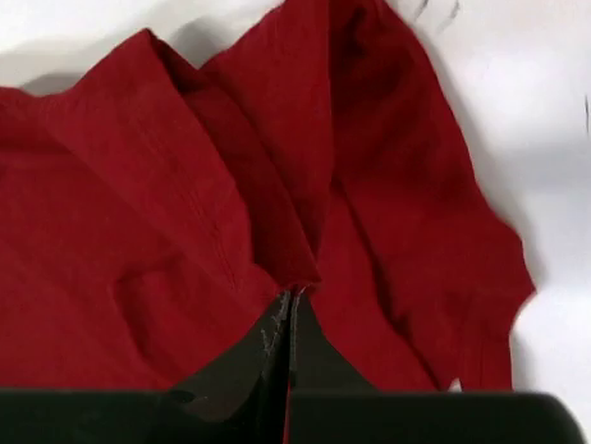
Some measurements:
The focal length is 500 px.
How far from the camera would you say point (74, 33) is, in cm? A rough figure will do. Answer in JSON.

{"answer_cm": 30}

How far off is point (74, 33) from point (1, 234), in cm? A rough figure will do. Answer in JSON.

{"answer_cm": 17}

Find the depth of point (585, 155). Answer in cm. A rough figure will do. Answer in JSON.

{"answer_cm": 22}

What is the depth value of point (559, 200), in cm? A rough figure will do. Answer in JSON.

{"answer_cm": 23}

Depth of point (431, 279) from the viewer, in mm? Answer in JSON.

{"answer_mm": 253}

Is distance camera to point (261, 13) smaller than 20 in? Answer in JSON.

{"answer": true}

